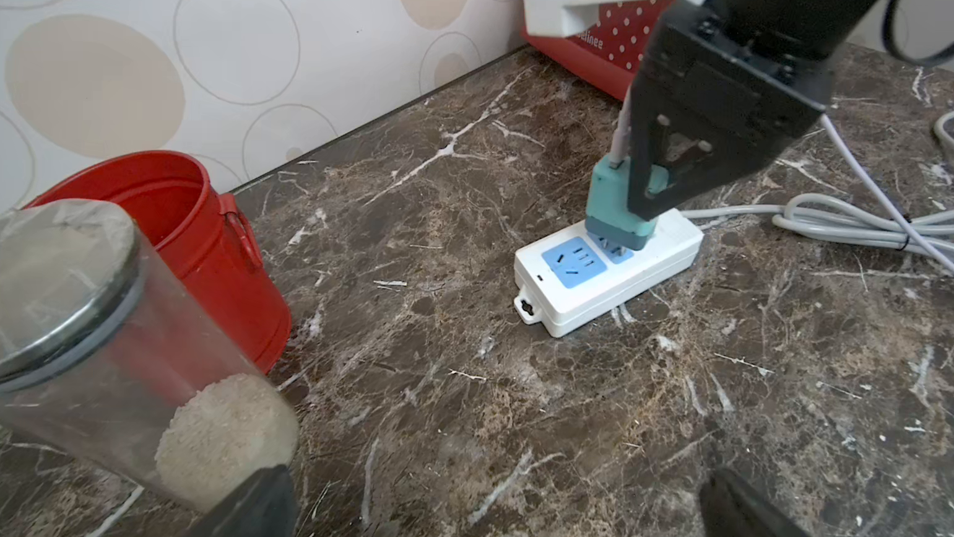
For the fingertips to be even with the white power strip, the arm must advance 16.8 cm.
